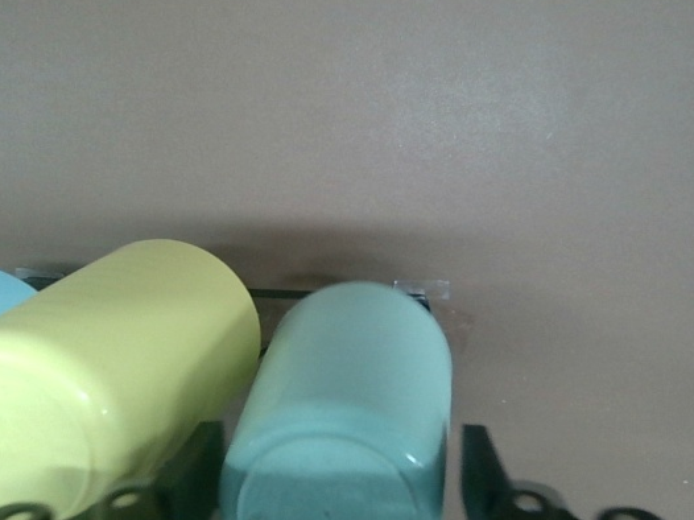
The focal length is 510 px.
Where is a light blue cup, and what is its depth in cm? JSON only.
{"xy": [334, 467], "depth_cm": 12.3}
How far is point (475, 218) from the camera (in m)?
0.274
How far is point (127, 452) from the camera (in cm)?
12.7
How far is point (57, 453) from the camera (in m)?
0.121
